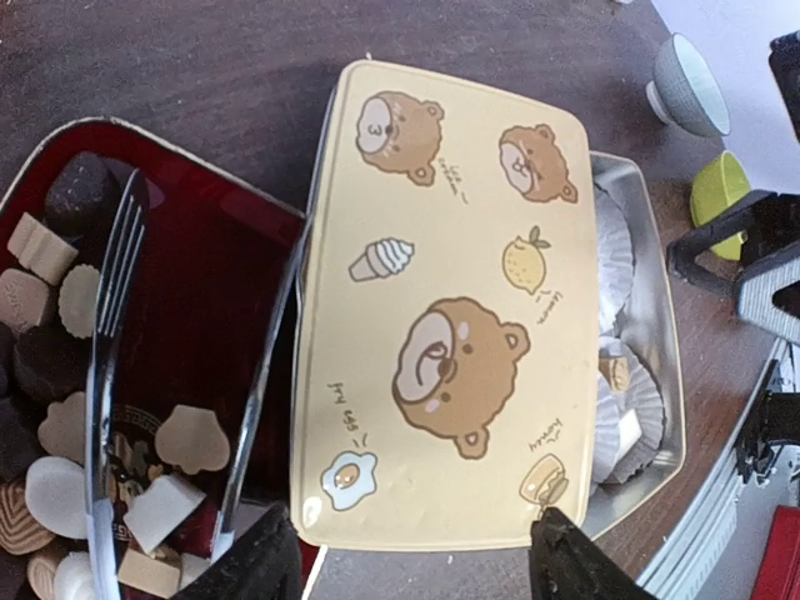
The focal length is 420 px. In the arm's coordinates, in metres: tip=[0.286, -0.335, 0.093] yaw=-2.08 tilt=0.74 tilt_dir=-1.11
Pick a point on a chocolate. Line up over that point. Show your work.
Chocolate: at (84, 186)
Where the gripper would land: (351, 487)
Gap right in the picture: about -0.104 m
Gap up in the picture: about 0.101 m
Picture right, in the arm's axes = (cos(yaw), sin(yaw)) = (cos(-2.08), sin(-2.08)) = (-0.487, -0.873)
Picture up, in the arm's axes = (-sin(yaw), cos(yaw)) = (0.873, -0.487)
Move = gap right * picture right + gap up * picture up = -0.104 * (-0.487, -0.873) + 0.101 * (0.873, -0.487) = (0.139, 0.042) m
Target = tip + move = (0.286, -0.335) + (0.139, 0.042) = (0.425, -0.293) m
Distance to move = sqrt(0.139^2 + 0.042^2) = 0.145 m
Lined up already (within 0.02 m)? 0.145 >= 0.02, so no
